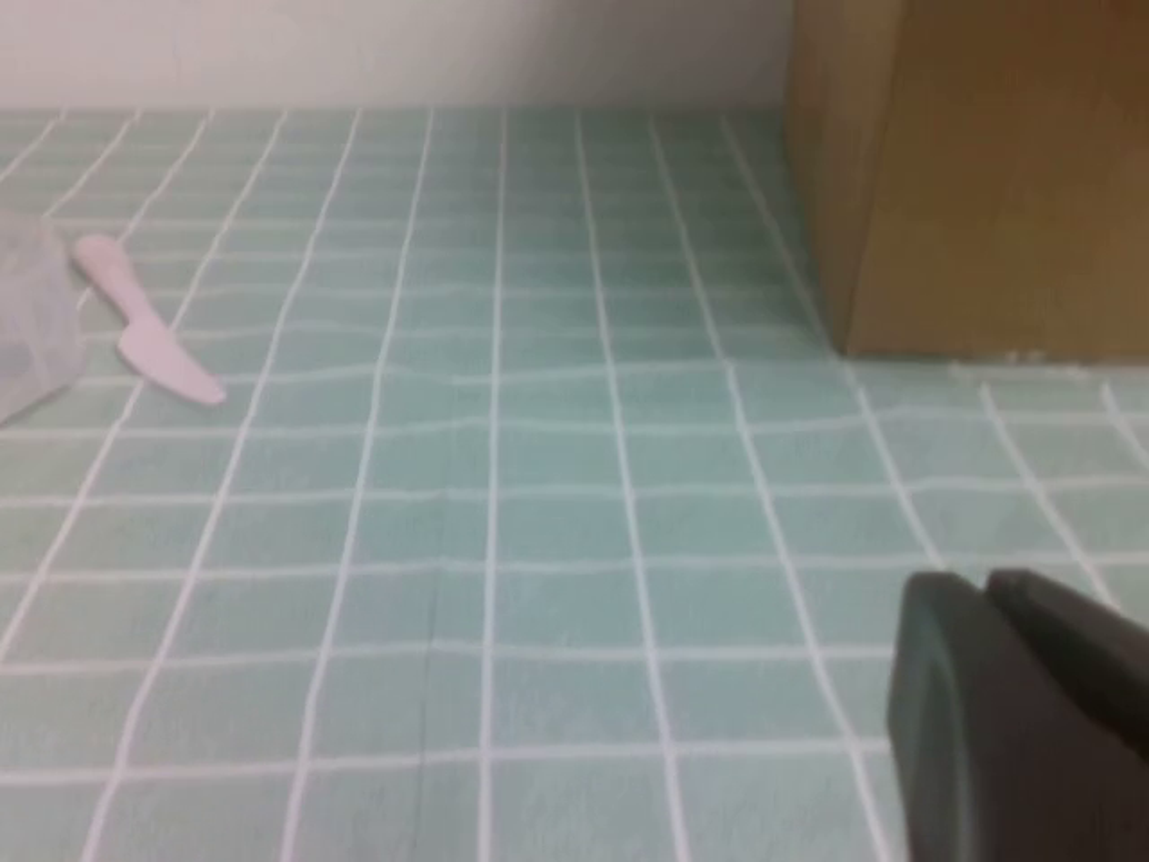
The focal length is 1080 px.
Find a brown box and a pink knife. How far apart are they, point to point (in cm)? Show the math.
Brown box: at (970, 160), depth ≈ 39.8 cm
Pink knife: at (142, 342), depth ≈ 46.6 cm
Difference across the image ≈ 33.2 cm
Depth difference = 46.6 − 39.8 = 6.8 cm
Straight-line distance = √(difference across the image² + depth difference²) = √(33.2² + 6.8²) = 33.9 cm
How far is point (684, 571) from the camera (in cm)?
34.3
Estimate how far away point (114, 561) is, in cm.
35.1
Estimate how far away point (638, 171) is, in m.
0.629
